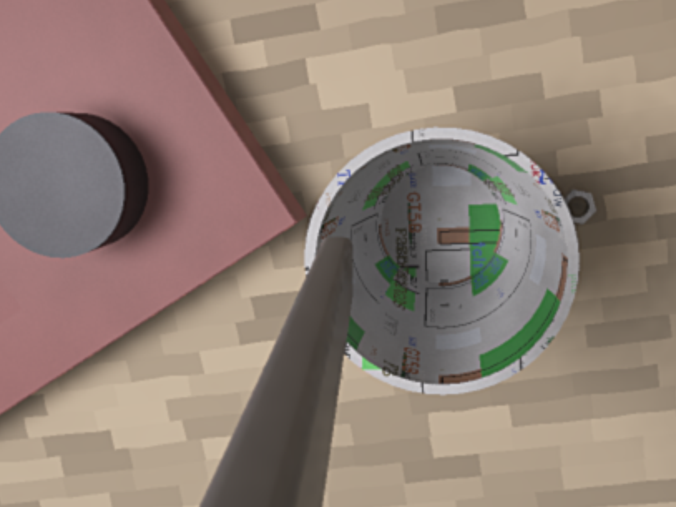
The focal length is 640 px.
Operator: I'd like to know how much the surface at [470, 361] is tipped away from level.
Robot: Approx. 84 deg
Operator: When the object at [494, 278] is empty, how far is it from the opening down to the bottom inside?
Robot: Approx. 0.058 meters
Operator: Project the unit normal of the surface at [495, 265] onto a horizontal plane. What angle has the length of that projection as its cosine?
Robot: Approx. 14 deg
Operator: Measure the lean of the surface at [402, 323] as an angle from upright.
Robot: Approx. 10 deg
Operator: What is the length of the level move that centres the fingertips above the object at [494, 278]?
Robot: Approx. 0.016 meters
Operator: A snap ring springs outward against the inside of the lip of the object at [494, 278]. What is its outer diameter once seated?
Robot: Approx. 0.058 meters
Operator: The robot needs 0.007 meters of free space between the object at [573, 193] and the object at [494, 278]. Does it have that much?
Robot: Yes
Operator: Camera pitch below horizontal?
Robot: Approx. 75 deg
